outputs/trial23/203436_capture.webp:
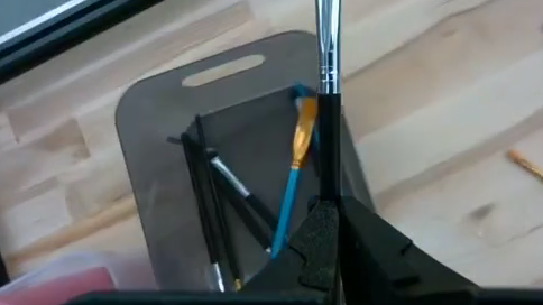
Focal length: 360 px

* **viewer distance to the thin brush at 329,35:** 9.7 cm
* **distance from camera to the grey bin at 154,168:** 30.8 cm
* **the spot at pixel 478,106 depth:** 27.1 cm
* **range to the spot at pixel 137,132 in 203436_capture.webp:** 31.3 cm
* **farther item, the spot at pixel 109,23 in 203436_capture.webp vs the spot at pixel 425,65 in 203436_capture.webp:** The spot at pixel 109,23 in 203436_capture.webp
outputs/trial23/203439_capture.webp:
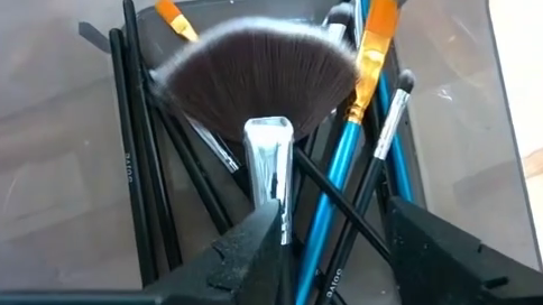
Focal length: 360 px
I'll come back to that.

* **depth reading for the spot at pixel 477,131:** 16.1 cm
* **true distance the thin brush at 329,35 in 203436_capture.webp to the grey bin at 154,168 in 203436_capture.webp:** 24.3 cm
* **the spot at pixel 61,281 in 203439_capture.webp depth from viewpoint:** 15.0 cm
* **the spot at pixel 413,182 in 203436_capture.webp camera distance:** 27.4 cm
